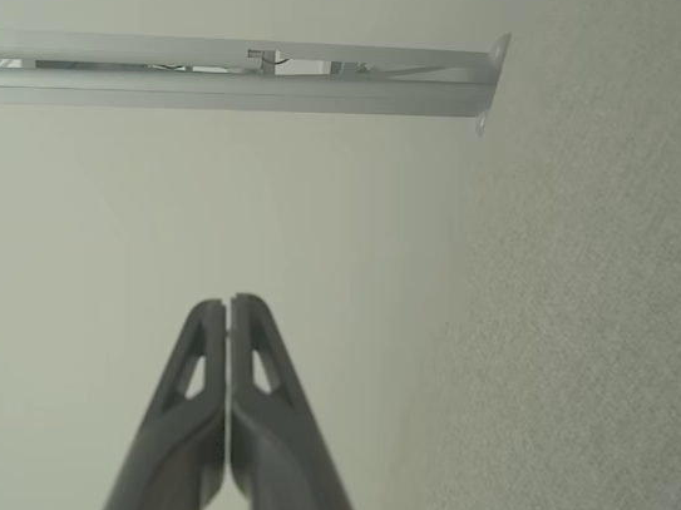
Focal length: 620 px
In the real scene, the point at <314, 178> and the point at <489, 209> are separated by 14.3 in, point to point.
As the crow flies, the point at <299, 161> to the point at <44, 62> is 11.5 in.
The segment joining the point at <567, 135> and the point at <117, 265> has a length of 22.5 in.
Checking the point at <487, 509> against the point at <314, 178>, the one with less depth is the point at <487, 509>.
